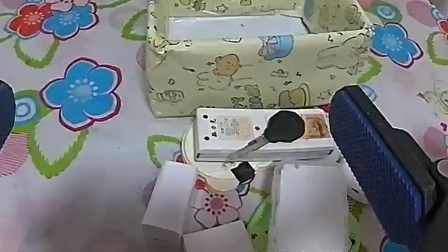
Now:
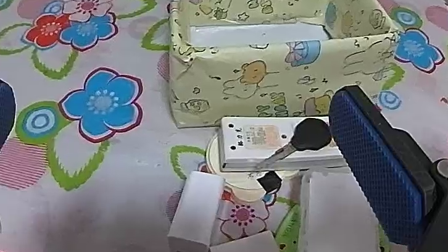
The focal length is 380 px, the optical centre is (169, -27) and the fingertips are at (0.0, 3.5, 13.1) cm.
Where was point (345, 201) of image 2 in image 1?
[316, 193]
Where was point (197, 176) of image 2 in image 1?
[170, 166]
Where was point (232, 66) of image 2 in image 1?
[206, 58]
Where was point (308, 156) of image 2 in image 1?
[281, 148]
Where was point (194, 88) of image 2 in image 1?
[169, 79]
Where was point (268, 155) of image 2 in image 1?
[241, 146]
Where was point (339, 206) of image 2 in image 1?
[309, 197]
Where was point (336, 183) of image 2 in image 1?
[307, 175]
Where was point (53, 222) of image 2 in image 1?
[35, 208]
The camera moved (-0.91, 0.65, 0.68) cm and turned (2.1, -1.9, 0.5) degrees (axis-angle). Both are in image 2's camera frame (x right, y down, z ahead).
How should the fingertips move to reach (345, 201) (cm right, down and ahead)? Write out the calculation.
Same point in image 1: (316, 193)
Lens distortion: too large to triangulate
Estimated depth ≈ 21.5 cm
Right of the camera ≈ 12.7 cm
Down from the camera ≈ 16.3 cm
Offset = (right, down, depth) - fingertips = (12.7, 16.3, 21.5) - (0.0, 3.5, 13.1) = (12.7, 12.8, 8.4) cm
Between the fingers? no
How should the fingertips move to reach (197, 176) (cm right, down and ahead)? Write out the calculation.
Same point in image 1: (170, 166)
Lens distortion: too large to triangulate
Estimated depth ≈ 24.3 cm
Right of the camera ≈ 2.0 cm
Down from the camera ≈ 14.4 cm
Offset = (right, down, depth) - fingertips = (2.0, 14.4, 24.3) - (0.0, 3.5, 13.1) = (2.0, 10.9, 11.2) cm
Between the fingers? no
